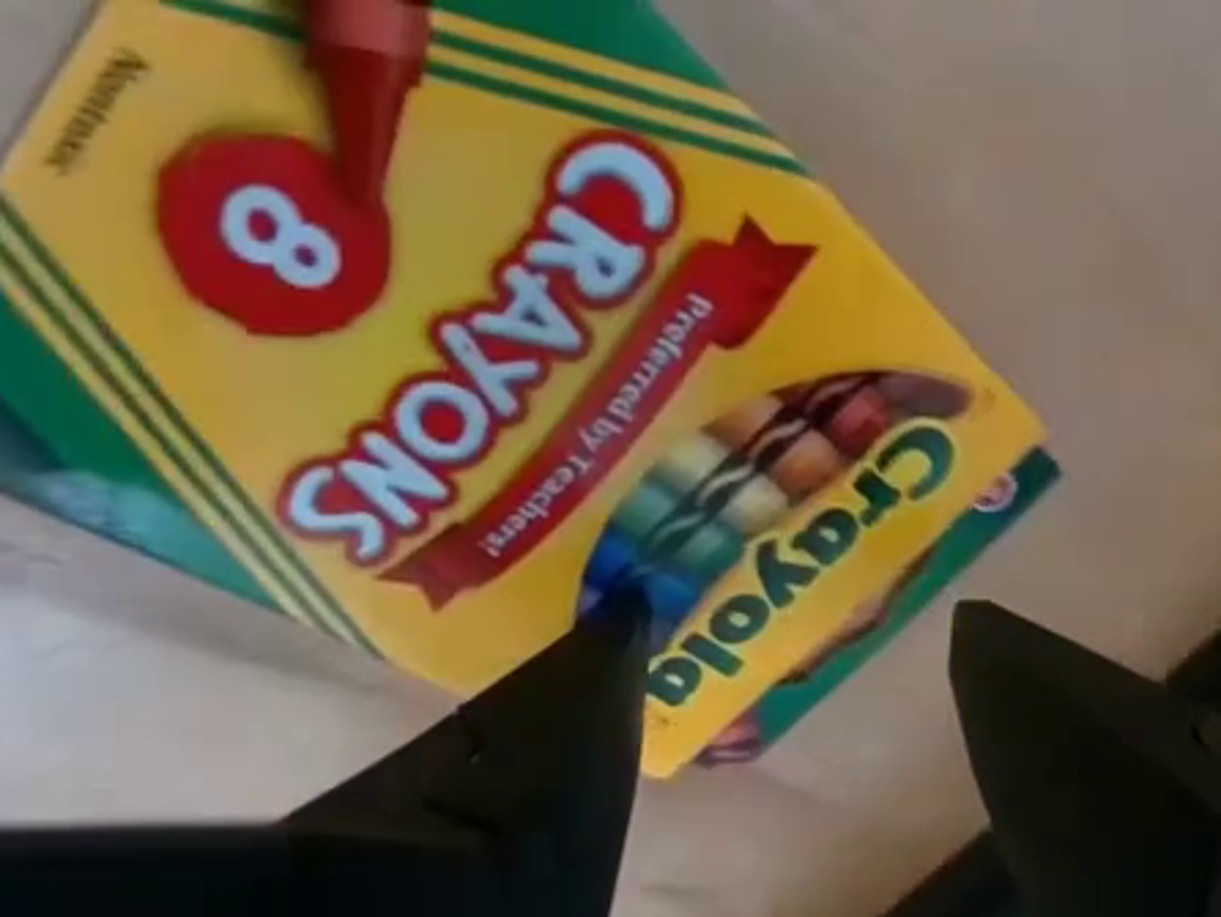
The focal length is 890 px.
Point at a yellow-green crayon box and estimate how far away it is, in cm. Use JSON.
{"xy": [573, 379], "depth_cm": 8.8}
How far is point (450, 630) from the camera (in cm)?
10.0
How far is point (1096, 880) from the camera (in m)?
0.075
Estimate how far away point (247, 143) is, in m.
0.072
